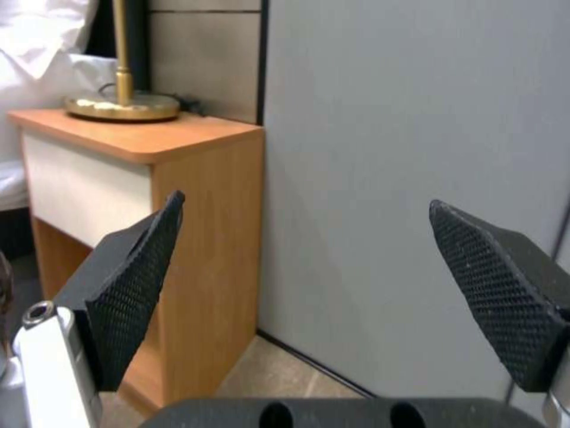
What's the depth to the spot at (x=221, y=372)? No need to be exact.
Around 644 mm.
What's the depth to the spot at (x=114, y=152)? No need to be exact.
The spot at (x=114, y=152) sits about 406 mm away.
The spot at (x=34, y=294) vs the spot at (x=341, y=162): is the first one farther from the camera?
Yes
